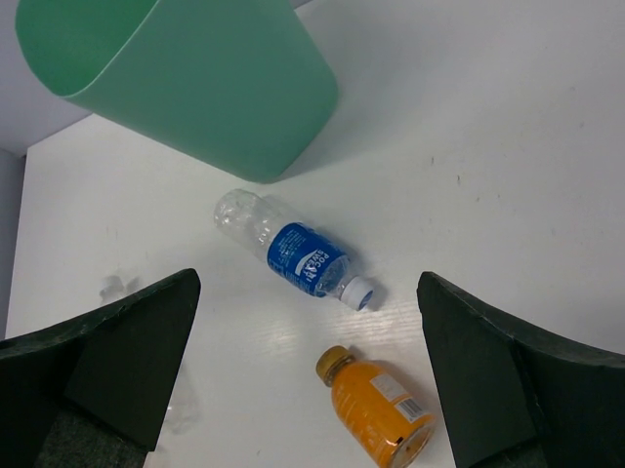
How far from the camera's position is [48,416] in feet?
0.23

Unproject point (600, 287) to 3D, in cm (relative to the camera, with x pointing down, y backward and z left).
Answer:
(4.8, -32.7, -24.1)

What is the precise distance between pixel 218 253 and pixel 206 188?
103 millimetres

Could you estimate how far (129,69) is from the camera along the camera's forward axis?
10.91 inches

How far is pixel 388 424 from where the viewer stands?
1.033 feet

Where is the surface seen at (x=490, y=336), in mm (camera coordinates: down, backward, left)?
(23, -83, -37)

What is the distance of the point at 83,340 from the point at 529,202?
0.38 meters

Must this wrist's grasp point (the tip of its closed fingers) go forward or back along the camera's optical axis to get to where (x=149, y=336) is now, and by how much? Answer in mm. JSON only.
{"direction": "back", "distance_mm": 38}

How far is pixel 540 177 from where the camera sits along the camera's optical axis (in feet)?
1.20

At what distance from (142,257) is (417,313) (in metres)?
0.42

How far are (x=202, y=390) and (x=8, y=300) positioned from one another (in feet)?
1.75

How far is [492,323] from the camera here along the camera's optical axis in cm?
9.1

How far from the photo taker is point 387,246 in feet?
1.37

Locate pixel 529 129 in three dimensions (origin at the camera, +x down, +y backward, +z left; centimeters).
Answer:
(-10.2, -38.0, -20.9)

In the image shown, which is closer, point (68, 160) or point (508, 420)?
point (508, 420)

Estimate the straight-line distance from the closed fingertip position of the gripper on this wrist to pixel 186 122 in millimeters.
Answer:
256

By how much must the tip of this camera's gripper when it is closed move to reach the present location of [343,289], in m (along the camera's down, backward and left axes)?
(0.039, -0.239, -0.028)

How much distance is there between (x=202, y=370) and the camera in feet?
1.61

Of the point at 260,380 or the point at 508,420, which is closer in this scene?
the point at 508,420

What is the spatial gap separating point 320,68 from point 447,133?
0.16 m

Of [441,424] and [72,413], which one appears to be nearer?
[72,413]

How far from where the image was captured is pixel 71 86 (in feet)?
1.13

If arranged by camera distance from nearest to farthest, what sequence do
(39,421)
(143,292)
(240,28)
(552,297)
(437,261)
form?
(39,421)
(143,292)
(240,28)
(552,297)
(437,261)

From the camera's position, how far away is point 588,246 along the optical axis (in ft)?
1.11

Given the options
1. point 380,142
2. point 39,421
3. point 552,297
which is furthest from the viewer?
point 380,142

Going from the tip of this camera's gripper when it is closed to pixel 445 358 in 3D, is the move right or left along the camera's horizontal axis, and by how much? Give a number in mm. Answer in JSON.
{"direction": "right", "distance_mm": 43}

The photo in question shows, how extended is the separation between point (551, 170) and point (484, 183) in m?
0.06
